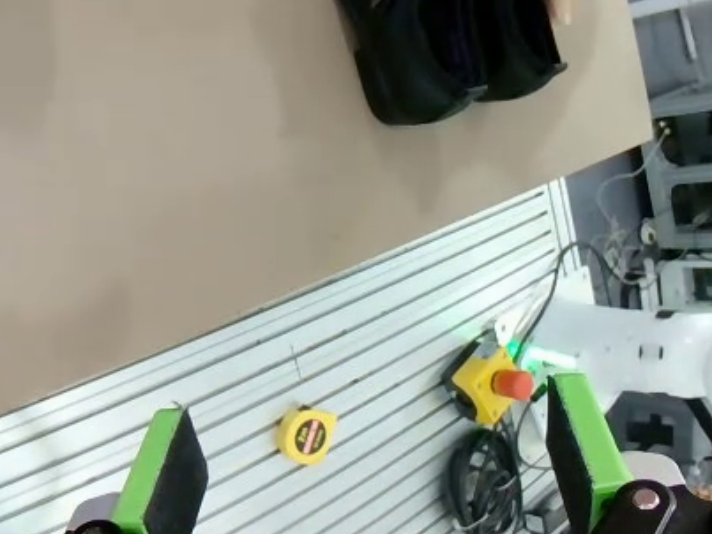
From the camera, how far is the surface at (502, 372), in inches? 30.7 inches
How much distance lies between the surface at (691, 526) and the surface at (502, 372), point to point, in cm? 69.9 centimetres
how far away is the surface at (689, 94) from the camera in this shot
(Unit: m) 2.339 metres
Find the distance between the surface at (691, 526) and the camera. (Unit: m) 0.098 metres
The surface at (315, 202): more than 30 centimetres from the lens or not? Yes
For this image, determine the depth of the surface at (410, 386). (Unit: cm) 78.7 centimetres
